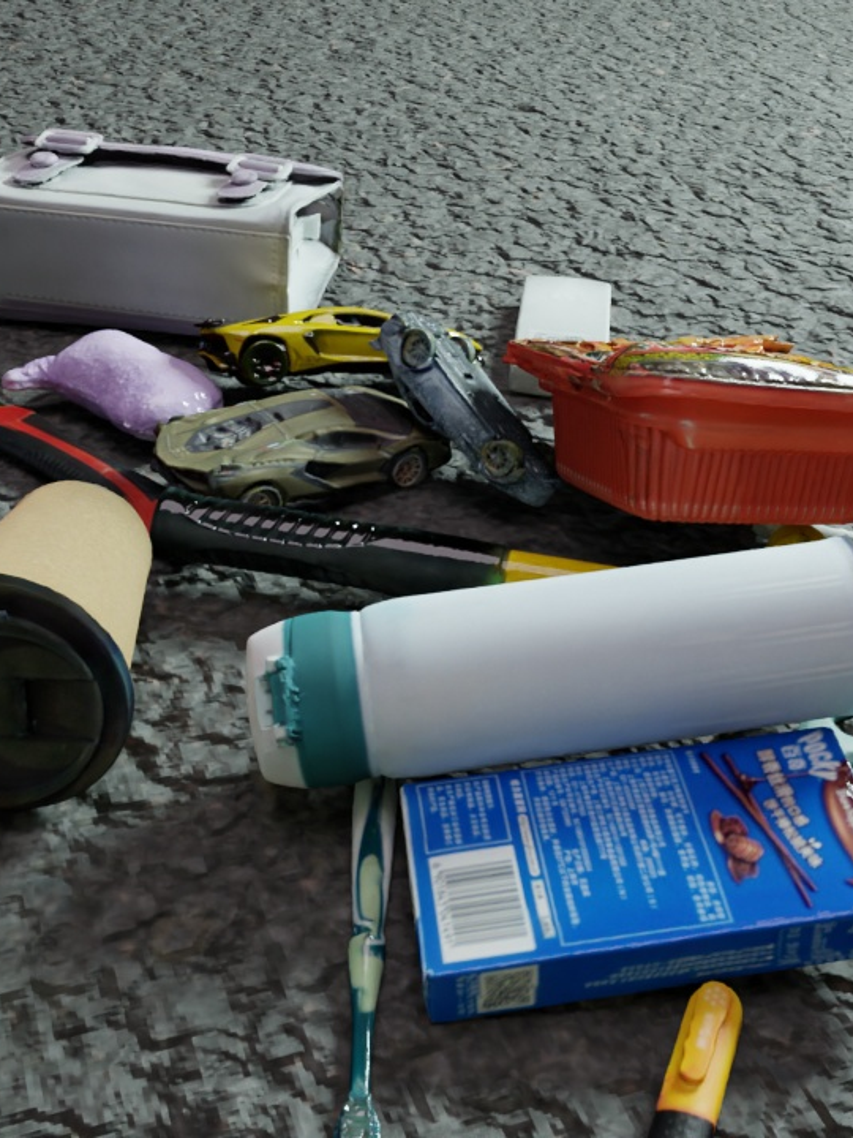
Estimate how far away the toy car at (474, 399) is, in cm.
71.7
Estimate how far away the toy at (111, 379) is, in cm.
75.0
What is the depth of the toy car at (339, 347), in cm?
77.8
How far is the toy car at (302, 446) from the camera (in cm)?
71.0
